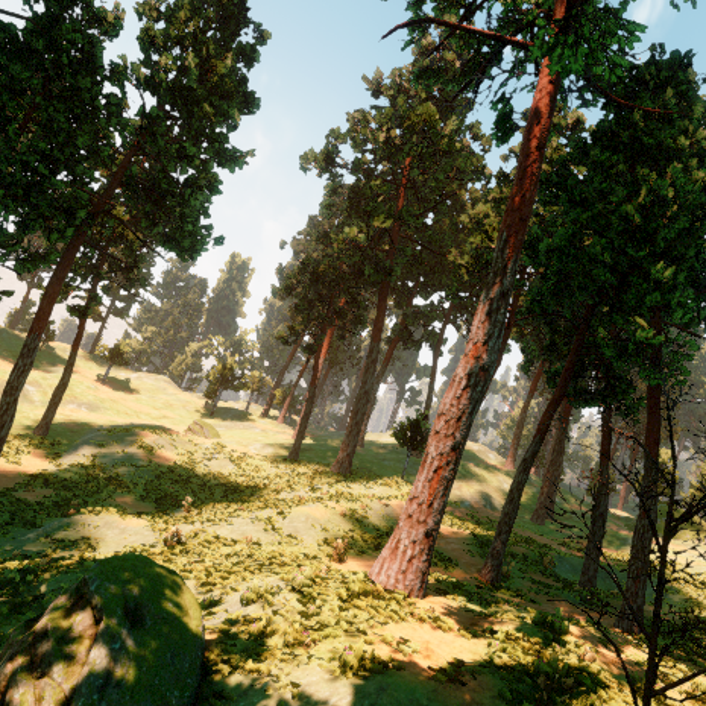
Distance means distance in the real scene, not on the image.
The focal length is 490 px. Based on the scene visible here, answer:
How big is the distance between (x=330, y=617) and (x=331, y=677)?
2264 millimetres

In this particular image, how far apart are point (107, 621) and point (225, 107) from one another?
949 inches

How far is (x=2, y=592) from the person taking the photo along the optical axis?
14.3 meters

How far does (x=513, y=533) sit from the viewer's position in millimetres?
32286

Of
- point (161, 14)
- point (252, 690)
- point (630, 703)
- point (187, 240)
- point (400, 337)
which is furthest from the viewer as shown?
point (400, 337)

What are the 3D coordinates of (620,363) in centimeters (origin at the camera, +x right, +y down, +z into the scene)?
(907, 35, 1584)

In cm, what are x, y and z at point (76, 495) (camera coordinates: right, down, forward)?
(-1365, 709, 2529)

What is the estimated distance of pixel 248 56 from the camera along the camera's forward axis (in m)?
28.0

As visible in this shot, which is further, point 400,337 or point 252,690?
point 400,337

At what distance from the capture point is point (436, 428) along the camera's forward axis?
14.1m

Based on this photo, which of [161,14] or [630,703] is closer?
[630,703]

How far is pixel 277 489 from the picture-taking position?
2977 centimetres

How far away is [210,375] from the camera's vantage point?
192 feet

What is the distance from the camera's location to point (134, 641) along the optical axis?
28.1ft

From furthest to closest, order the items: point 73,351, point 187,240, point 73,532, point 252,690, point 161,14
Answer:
point 73,351 → point 161,14 → point 187,240 → point 73,532 → point 252,690

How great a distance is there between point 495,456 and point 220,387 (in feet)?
112

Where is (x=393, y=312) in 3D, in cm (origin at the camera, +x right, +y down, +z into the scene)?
(675, -656, 7679)

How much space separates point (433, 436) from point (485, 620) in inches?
194

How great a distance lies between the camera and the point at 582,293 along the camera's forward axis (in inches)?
728

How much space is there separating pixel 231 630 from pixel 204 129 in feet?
77.4

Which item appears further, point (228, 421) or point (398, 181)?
point (228, 421)

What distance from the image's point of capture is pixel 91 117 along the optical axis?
76.0ft

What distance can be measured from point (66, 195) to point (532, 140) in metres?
20.5
